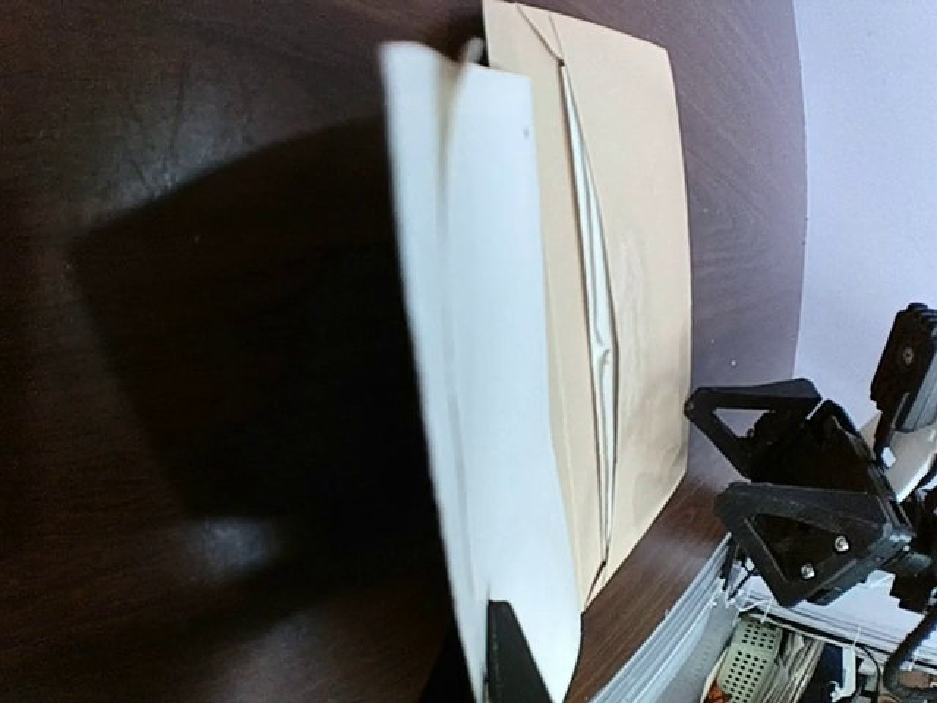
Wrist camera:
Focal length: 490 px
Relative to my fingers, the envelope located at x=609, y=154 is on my right.
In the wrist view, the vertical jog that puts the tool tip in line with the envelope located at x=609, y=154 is 8.9 centimetres up.
